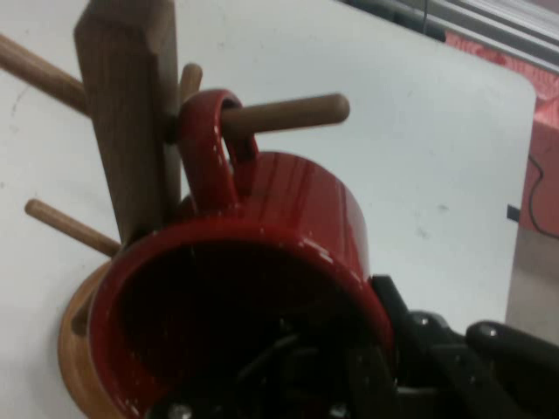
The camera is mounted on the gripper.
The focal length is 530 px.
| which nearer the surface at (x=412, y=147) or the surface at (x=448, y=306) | the surface at (x=448, y=306) |
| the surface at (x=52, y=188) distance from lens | 18.3 inches |
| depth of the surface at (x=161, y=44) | 5.1 inches |
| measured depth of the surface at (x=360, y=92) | 23.5 inches |
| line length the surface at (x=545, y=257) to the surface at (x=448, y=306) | 36.2 inches |
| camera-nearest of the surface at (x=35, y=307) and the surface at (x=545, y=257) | the surface at (x=35, y=307) |
